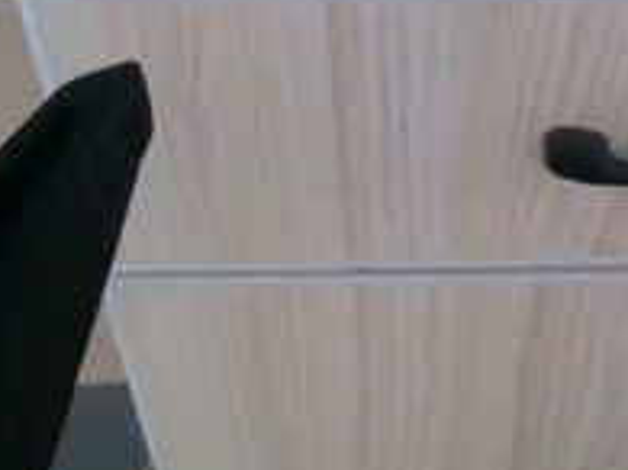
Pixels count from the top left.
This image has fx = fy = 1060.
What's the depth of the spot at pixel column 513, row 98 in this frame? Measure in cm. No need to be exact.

About 34 centimetres.

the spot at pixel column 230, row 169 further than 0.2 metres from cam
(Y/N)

Y.

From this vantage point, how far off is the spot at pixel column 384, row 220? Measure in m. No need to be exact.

About 0.39 metres.

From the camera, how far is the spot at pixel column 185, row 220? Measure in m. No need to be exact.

About 0.40 metres.

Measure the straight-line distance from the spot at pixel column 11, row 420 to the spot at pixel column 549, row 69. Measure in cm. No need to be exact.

About 26 centimetres.

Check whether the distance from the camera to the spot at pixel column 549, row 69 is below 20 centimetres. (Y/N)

N.

